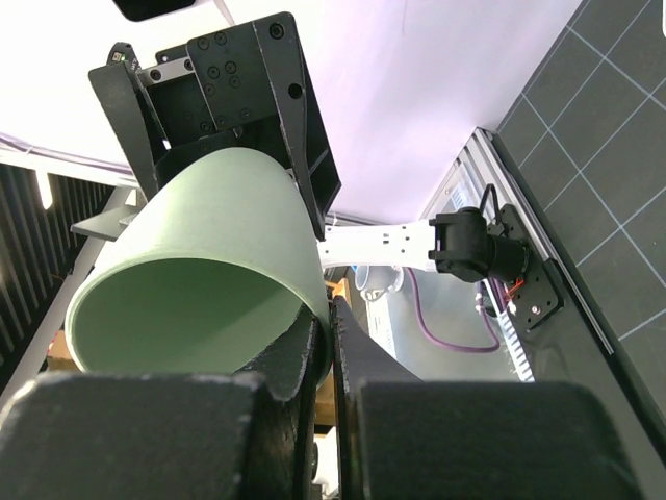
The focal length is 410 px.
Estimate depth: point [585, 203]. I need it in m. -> 0.510m.
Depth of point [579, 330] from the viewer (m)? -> 0.481m.
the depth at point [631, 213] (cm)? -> 44.7cm.
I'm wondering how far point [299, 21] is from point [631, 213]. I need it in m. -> 0.534m.
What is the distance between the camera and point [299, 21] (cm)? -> 63.6cm.
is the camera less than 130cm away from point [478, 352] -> Yep.
